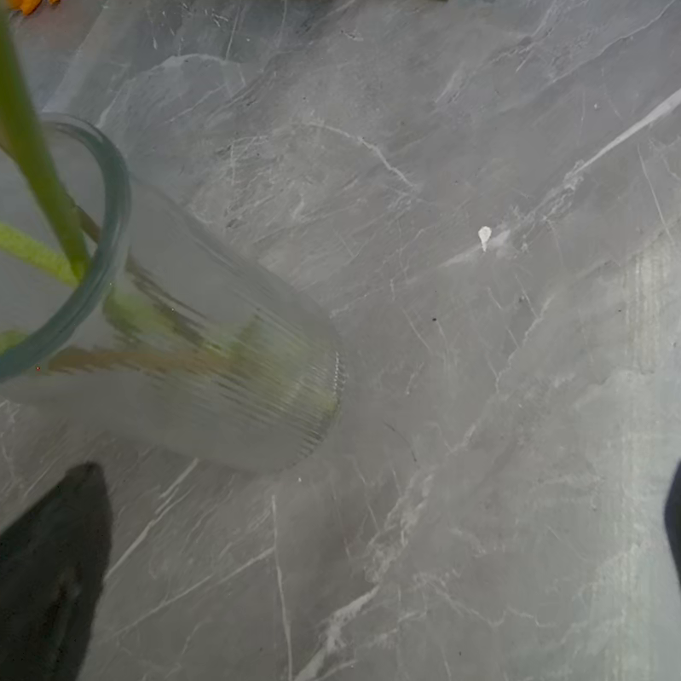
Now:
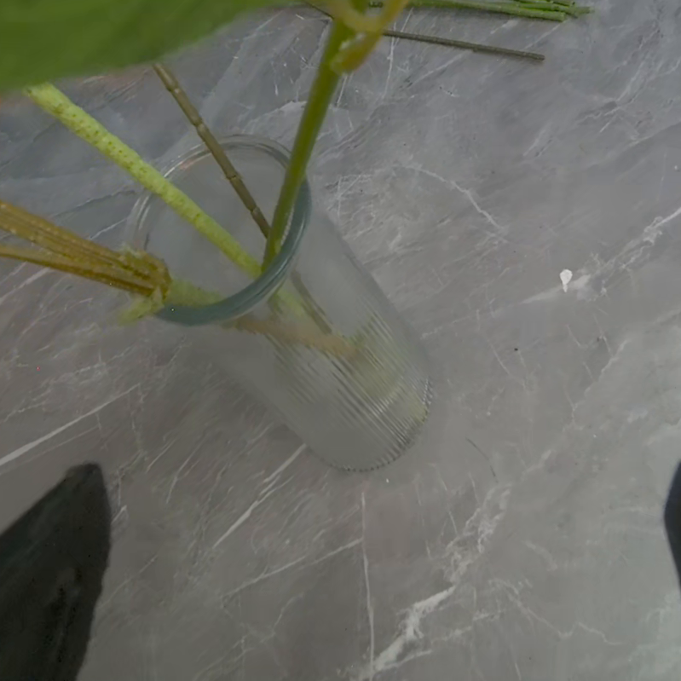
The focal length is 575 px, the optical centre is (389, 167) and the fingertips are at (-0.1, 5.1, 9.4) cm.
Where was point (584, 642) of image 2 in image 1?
[516, 628]
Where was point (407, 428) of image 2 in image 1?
[319, 420]
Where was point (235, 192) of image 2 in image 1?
[32, 191]
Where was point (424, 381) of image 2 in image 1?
[334, 366]
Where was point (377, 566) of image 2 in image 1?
[292, 575]
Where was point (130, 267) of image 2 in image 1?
out of view
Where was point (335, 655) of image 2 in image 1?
out of view
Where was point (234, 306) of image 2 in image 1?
[42, 344]
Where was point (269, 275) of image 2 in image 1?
[84, 294]
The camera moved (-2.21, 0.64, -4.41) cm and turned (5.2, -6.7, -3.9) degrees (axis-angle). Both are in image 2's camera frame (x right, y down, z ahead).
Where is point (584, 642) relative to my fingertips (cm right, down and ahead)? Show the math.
Same point in image 1: (516, 628)
Lens distortion: small
With the camera's turn undone = (516, 628) rotated by (-5.2, 6.7, 3.9) degrees = (565, 749)
Disparity in y = 749 - 642 = 107 px
Pixels from centre = 749 - 167 = 582 px
Depth = (focal length × move down - pixels from centre × move ahead) / disparity = (575 × 0.64 - 582 × (-4.41)) / 107 = (368 - (-2566.62)) / 107 = 2934.62 / 107 = 27.4 cm
Right of the camera ≈ 9.4 cm
Down from the camera ≈ 21.2 cm
Offset = (right, down, depth) - fingertips = (9.4, 21.2, 27.4) - (-0.1, 5.1, 9.4) = (9.5, 16.1, 18.0) cm
Would closing now pinch that exact spot? no
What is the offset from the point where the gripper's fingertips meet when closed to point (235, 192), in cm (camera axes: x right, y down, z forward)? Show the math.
Same point in image 1: (32, 191)
Lens distortion: small
With the camera's turn undone = (32, 191) rotated by (-5.2, 6.7, 3.9) degrees = (115, 220)
Disparity in x = 115 - 235 = -120 px
Pixels from centre = 115 - 389 = -274 px
Depth = (focal length × move right - pixels from centre × move ahead) / disparity = (575 × (-2.21) - (-274) × (-4.41)) / (-120) = (-1270.75 - 1208.34) / (-120) = -2479.09 / (-120) = 20.7 cm
Right of the camera = (x - centre x) × depth / focal length = (235 - 389) × 20.7 / 575 = -5.5 cm
Down from the camera = (y - centre y) × depth / focal length = (192 - 167) × 20.7 / 575 = 0.9 cm
Offset = (right, down, depth) - fingertips = (-5.5, 0.9, 20.7) - (-0.1, 5.1, 9.4) = (-5.4, -4.2, 11.3) cm
Would closing now pinch that exact spot? no
